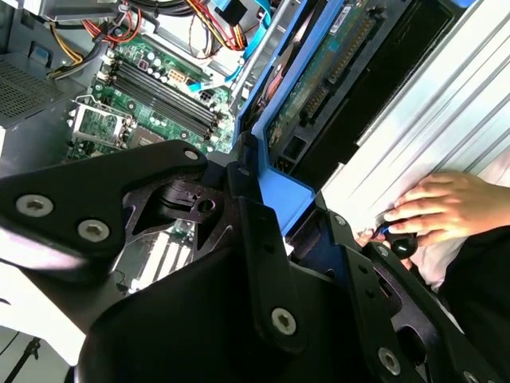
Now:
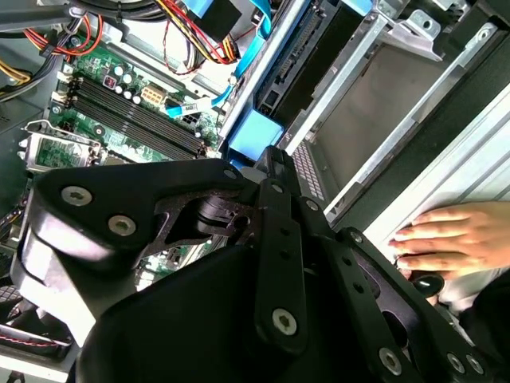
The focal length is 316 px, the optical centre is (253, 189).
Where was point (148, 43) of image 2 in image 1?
[174, 35]
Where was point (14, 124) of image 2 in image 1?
[66, 97]
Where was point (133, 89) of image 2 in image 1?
[161, 71]
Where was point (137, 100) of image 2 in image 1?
[164, 80]
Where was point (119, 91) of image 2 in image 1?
[150, 72]
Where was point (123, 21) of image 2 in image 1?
[158, 16]
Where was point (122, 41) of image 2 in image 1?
[154, 32]
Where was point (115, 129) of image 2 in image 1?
[145, 104]
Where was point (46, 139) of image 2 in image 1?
[89, 111]
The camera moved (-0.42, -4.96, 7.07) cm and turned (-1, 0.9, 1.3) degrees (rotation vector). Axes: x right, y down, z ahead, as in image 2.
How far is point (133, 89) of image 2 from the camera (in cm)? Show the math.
In image 1: (161, 71)
Lens distortion: small
Corrected for the turn = (161, 71) rotated by (1, -0.9, -1.3) degrees = (152, 66)
Shift in y = 66 - 89 = -23 px
Pixels from centre = 66 - 189 = -123 px
Depth = (focal length · move down - pixels from centre · move ahead) / shift = (316 · (-4.96) - (-123) · 7.07) / (-23) = (-1567.36 - (-869.61)) / (-23) = -697.75 / (-23) = 30.3 cm
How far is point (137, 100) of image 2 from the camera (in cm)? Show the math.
In image 1: (164, 80)
Lens distortion: small
Corrected for the turn = (164, 80) rotated by (1, -0.9, -1.3) degrees = (156, 75)
Shift in y = 75 - 100 = -25 px
Pixels from centre = 75 - 189 = -114 px
Depth = (focal length · move down - pixels from centre · move ahead) / shift = (316 · (-4.96) - (-114) · 7.07) / (-25) = (-1567.36 - (-805.98)) / (-25) = -761.38 / (-25) = 30.5 cm
